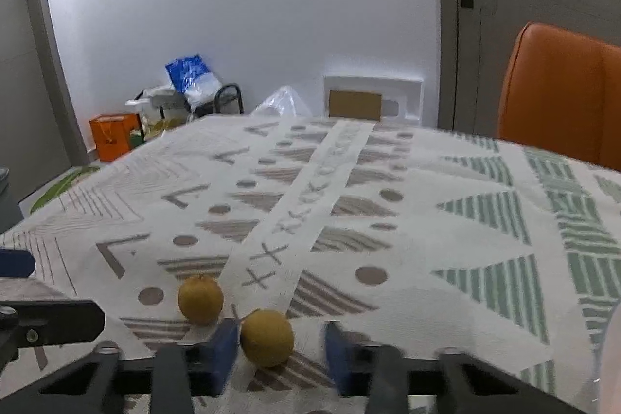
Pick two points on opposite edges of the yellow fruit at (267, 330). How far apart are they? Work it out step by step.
Actual span ≈ 2.7 cm
Opposite edges: (267, 310), (267, 367)
Apparent span = 367 - 310 = 57 px
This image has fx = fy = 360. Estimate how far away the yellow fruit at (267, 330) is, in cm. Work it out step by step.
Distance = focal length × actual span / apparent span = 360 × 2.7 / 57 = 17.1 cm
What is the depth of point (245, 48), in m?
1.65
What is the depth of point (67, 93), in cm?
216.5
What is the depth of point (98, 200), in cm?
33.0
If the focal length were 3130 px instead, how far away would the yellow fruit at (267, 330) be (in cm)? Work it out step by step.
Distance = focal length × actual span / apparent span = 3130 × 2.7 / 57 = 148.3 cm
